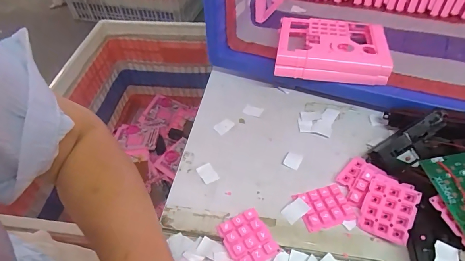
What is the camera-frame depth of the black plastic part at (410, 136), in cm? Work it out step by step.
Edge pixels: (367, 159), (445, 115)
Real size across the line of sight ≈ 11.0 cm
Apparent size = √((445 − 367)² + (159 − 115)²) = 90 px
Focal length ≈ 310 px
Depth = focal length × real size / apparent size = 310 × 11.0 / 90 = 37.9 cm
